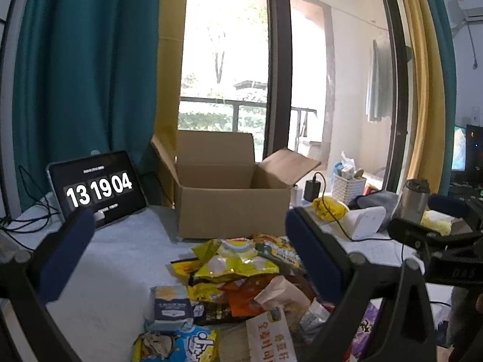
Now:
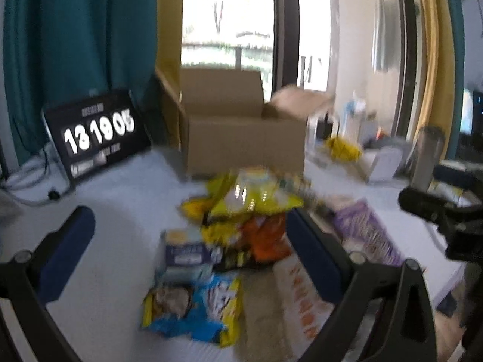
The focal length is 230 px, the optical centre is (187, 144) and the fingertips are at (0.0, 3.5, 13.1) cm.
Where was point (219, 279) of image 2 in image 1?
[199, 329]
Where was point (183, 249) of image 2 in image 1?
[170, 304]
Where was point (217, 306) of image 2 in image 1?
[196, 351]
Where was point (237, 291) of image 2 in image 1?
[214, 340]
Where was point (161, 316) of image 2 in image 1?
[148, 356]
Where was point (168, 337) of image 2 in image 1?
out of view
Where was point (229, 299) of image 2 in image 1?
[206, 346]
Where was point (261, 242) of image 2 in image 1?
[238, 301]
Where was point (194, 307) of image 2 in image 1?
[176, 350]
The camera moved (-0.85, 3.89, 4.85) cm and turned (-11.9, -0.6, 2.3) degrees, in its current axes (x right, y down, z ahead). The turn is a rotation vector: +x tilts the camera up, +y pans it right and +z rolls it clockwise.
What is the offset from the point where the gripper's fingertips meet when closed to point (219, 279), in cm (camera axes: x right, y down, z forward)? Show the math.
Match in image 1: (199, 329)
Lens distortion: too large to triangulate
Depth ~ 22.1 cm
Right of the camera ~ 3.5 cm
Down from the camera ~ 15.0 cm
Offset = (right, down, depth) - fingertips = (3.5, 15.0, 22.1) - (0.0, 3.5, 13.1) = (3.5, 11.5, 9.0) cm
Would closing now pinch that exact spot? no
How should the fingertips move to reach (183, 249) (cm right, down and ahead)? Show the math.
Match in image 1: (170, 304)
Lens distortion: too large to triangulate
Depth ~ 25.3 cm
Right of the camera ~ -0.4 cm
Down from the camera ~ 12.5 cm
Offset = (right, down, depth) - fingertips = (-0.4, 12.5, 25.3) - (0.0, 3.5, 13.1) = (-0.4, 9.0, 12.2) cm
Would closing now pinch that exact spot? no
